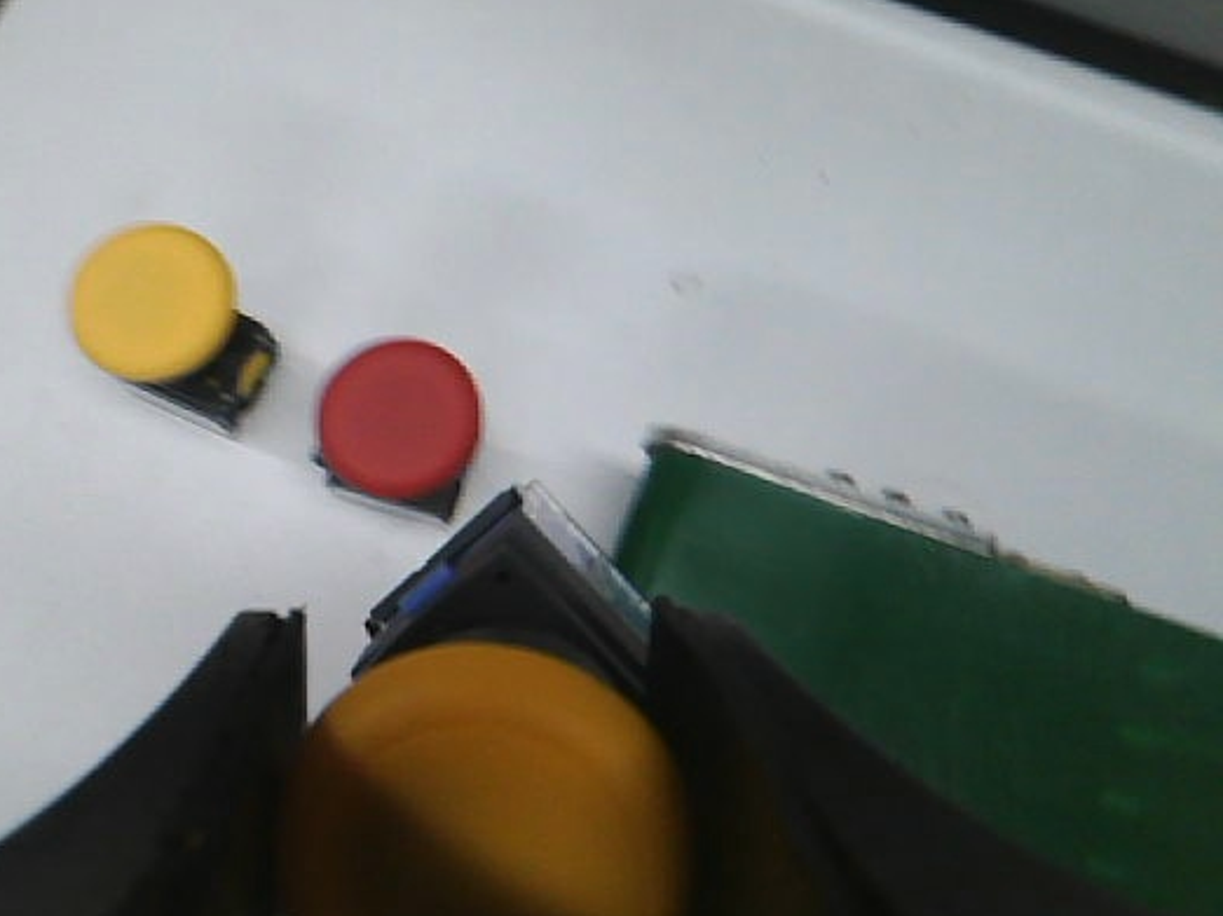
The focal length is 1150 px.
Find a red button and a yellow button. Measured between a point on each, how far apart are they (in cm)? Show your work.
Red button: pixel (397, 413), depth ~ 26.1 cm
Yellow button: pixel (153, 291), depth ~ 26.5 cm
Difference in the image plane ~ 6.3 cm
Depth difference = 26.5 - 26.1 = 0.4 cm
Total distance = sqrt(difference in the image plane**2 + depth difference**2) = sqrt(6.3**2 + 0.4**2) = 6.3 cm
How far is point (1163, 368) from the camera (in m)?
0.350
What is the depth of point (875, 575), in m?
0.263
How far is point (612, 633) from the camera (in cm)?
14.5
